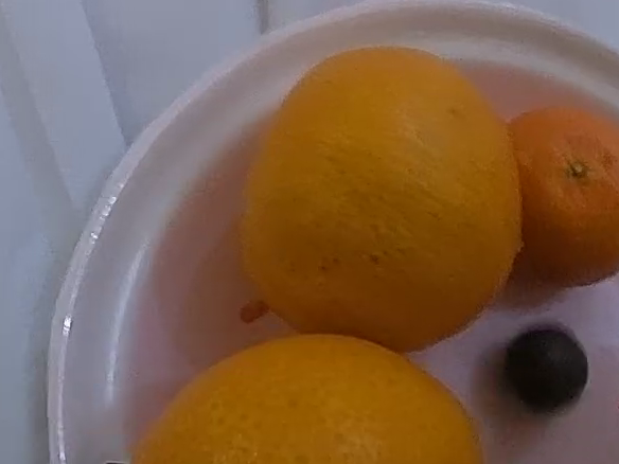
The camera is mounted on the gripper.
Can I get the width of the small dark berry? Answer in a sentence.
The physical width of the small dark berry comes out to 0.8 in.
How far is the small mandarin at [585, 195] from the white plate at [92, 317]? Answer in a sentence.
distance from the small mandarin to the white plate is roughly 4.3 in
